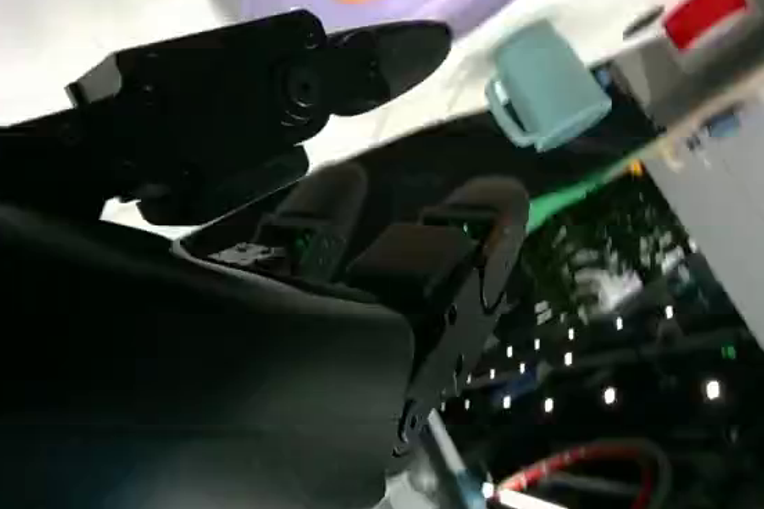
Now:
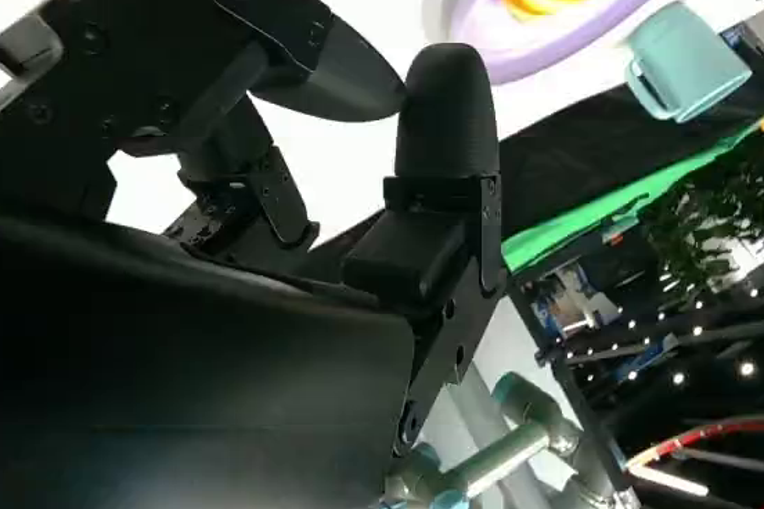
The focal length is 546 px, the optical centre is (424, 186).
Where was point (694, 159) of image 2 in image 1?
[565, 193]
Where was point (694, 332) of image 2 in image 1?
[564, 361]
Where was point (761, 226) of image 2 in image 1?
[627, 261]
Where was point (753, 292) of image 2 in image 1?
[618, 323]
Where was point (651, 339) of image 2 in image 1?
[526, 366]
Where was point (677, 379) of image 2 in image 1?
[547, 406]
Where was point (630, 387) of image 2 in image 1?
[504, 414]
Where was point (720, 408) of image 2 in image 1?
[584, 433]
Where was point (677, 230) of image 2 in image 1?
[553, 261]
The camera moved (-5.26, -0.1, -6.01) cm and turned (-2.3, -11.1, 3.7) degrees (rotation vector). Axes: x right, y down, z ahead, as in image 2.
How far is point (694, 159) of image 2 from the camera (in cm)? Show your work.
Match in image 1: (565, 193)
Lens distortion: small
Corrected for the turn = (565, 193) rotated by (2.3, 11.1, -3.7) degrees = (685, 157)
Shift in x = 685 - 694 = -9 px, too small to triangulate
Depth by eye ≈ 108.1 cm
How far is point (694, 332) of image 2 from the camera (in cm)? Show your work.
Match in image 1: (564, 361)
Lens distortion: small
Corrected for the turn = (564, 361) rotated by (2.3, 11.1, -3.7) degrees = (693, 336)
Shift in y = 336 - 332 = 4 px, too small to triangulate
Depth by eye ≈ 452.0 cm
